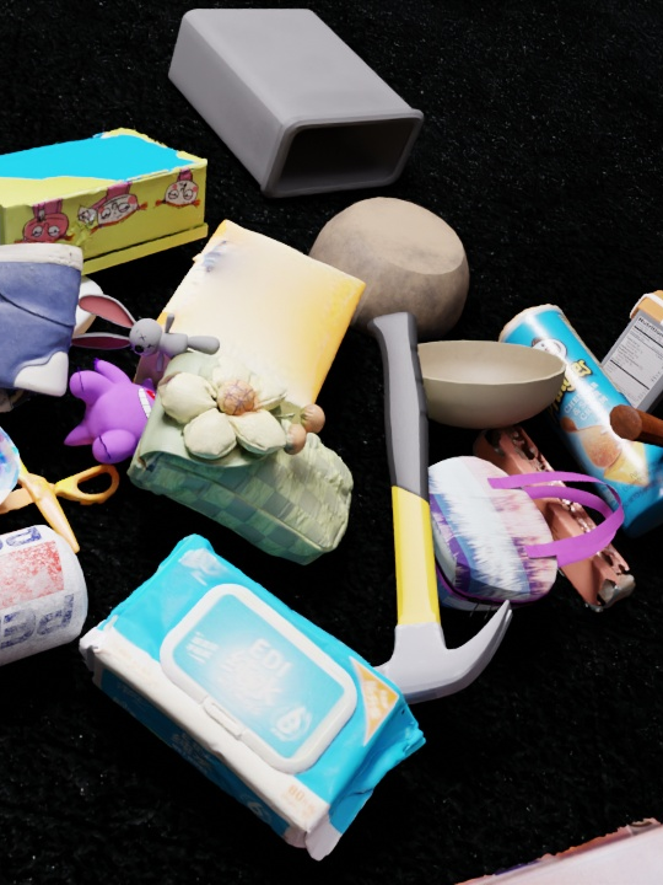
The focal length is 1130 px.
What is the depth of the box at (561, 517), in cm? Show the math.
Edge pixels: (491, 429), (620, 601)
True size: about 18.1 cm
Apparent size = sqrt((620 - 491)^2 + (601 - 429)^2) = 215 px
Distance = focal length * true size / apparent size = 1130 * 18.1 / 215 = 95.1 cm
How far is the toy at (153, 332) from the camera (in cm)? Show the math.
Edge pixels: (80, 333), (214, 353)
True size: about 10.5 cm
Apparent size = sqrt((214 - 80)^2 + (353 - 333)^2) = 135 px
Distance = focal length * true size / apparent size = 1130 * 10.5 / 135 = 87.9 cm
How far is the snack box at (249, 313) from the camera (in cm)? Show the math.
Edge pixels: (184, 276), (339, 348)
True size: about 14.6 cm
Apparent size = sqrt((339 - 184)^2 + (348 - 276)^2) = 171 px
Distance = focal length * true size / apparent size = 1130 * 14.6 / 171 = 96.5 cm
